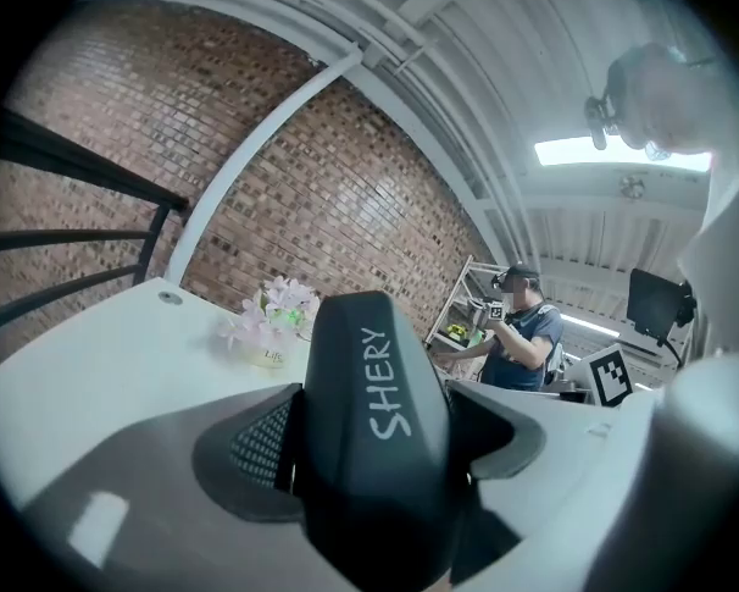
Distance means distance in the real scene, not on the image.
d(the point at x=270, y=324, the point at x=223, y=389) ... 14.0 centimeters
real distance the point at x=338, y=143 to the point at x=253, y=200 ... 68.8 centimeters
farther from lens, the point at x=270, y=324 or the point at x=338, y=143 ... the point at x=338, y=143
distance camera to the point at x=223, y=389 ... 24.3 centimeters
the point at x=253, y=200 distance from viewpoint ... 91.2 centimeters
